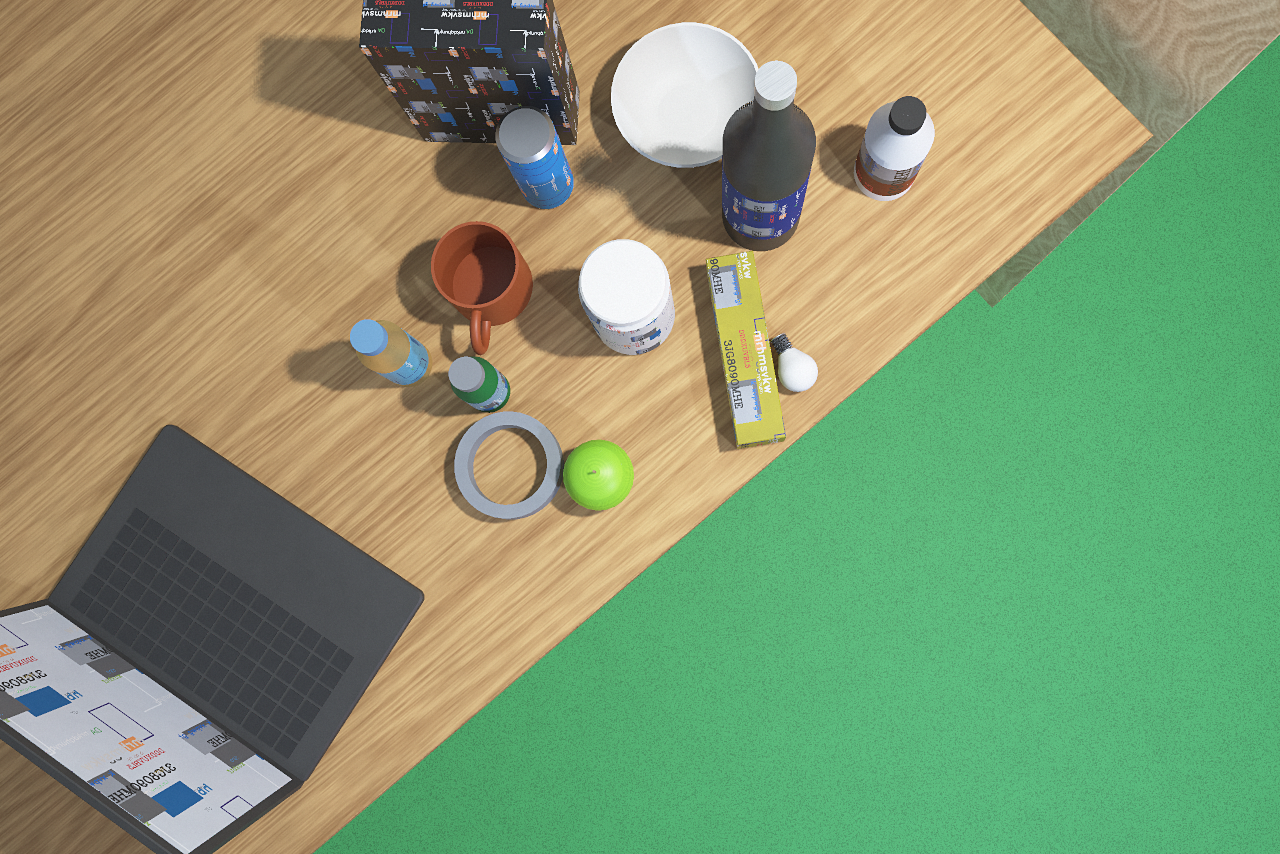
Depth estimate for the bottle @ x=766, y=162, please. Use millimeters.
876 mm
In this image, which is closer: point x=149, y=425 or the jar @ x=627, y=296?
The jar @ x=627, y=296
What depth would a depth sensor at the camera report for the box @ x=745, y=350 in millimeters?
1033 mm
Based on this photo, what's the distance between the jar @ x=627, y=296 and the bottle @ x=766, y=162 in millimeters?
164 mm
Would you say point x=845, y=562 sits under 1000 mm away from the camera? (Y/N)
N
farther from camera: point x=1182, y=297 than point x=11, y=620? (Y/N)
Y
